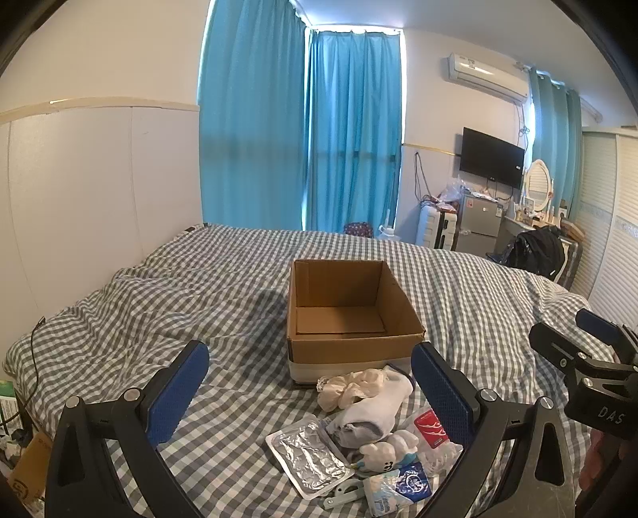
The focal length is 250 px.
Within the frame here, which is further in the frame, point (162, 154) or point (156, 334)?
point (162, 154)

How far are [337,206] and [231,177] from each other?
1.420m

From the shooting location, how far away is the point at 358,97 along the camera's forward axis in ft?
6.108

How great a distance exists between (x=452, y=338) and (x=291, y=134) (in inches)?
73.30

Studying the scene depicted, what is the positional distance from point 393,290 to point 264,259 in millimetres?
374

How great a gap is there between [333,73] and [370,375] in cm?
254.1

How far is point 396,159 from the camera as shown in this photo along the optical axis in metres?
2.027

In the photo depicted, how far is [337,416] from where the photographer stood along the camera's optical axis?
0.786 ft

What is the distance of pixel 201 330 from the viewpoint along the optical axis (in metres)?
0.396

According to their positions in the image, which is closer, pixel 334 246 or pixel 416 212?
pixel 334 246

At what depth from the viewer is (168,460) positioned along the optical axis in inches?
6.06

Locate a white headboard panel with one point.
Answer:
[79, 199]

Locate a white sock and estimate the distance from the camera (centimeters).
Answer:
(374,410), 22.7 centimeters

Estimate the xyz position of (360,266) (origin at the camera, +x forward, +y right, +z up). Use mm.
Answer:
(463, 97, 12)

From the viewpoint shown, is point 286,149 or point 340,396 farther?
point 286,149

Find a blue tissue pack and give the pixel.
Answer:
(399, 486)

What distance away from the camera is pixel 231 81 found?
0.877 meters

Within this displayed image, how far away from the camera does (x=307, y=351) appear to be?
0.288 metres

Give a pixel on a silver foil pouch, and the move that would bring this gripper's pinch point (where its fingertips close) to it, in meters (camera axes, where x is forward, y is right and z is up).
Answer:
[309,450], offset (0.091, 0.000, -0.163)

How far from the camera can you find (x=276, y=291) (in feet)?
1.689

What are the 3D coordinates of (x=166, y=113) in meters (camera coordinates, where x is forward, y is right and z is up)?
(0.557, -0.455, 0.506)

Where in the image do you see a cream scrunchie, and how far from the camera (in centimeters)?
(351,387), 27.1 centimeters
